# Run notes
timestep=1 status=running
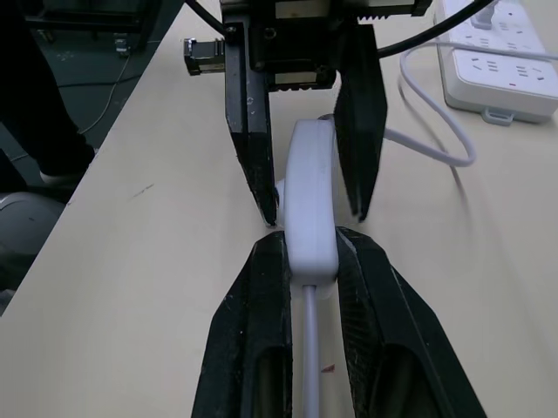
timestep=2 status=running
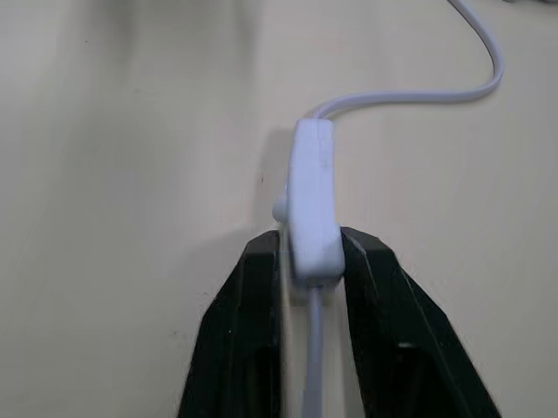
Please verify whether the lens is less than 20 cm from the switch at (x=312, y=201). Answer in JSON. {"estimate": true}
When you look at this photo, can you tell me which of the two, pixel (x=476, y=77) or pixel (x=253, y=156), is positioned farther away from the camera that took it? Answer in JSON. {"estimate": "pixel (x=476, y=77)"}
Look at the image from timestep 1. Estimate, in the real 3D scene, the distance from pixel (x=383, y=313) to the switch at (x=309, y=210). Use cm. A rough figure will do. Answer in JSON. {"estimate_cm": 3}
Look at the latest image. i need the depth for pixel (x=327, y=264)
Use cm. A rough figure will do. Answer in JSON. {"estimate_cm": 8}
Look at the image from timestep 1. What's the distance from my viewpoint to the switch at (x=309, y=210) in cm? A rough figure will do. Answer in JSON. {"estimate_cm": 9}
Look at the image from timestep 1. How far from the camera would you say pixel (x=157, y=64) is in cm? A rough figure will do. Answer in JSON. {"estimate_cm": 31}
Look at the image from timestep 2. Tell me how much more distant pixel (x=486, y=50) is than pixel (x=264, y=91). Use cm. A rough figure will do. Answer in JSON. {"estimate_cm": 4}
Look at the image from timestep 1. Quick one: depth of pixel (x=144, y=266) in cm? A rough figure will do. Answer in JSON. {"estimate_cm": 19}
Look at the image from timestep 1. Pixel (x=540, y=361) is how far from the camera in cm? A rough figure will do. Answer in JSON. {"estimate_cm": 18}
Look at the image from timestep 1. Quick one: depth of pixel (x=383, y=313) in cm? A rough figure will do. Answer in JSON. {"estimate_cm": 6}
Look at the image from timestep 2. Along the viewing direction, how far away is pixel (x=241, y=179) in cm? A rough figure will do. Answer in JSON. {"estimate_cm": 13}
